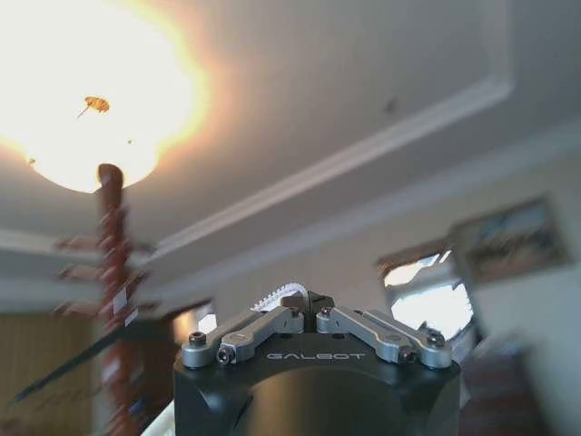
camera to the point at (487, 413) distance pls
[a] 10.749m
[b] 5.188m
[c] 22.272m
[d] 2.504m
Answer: d
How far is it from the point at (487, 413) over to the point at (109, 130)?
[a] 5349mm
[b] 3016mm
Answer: b
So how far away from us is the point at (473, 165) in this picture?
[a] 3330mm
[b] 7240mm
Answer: a
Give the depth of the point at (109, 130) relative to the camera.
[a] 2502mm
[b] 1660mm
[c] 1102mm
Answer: b
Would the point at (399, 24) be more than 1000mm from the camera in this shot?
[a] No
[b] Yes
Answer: b
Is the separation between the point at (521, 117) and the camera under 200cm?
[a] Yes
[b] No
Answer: b
